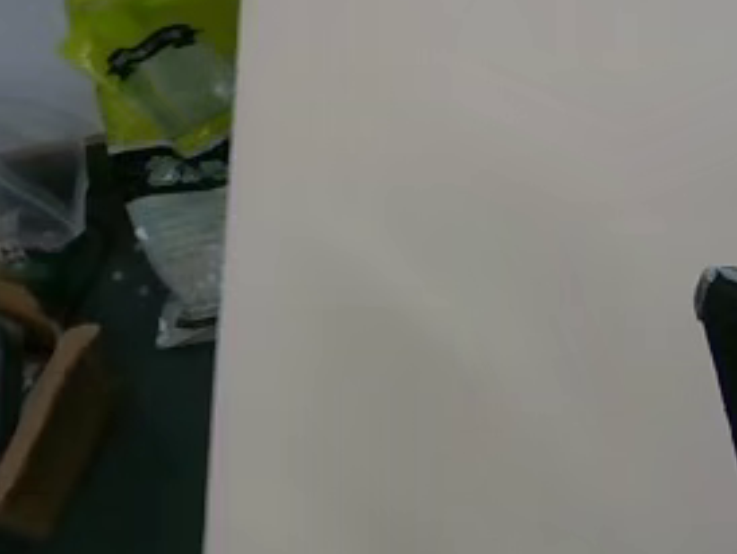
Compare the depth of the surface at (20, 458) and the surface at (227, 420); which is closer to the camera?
The surface at (227, 420).
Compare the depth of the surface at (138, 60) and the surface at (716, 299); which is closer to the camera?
The surface at (716, 299).
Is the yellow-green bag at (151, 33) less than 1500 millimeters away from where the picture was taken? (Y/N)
Y.
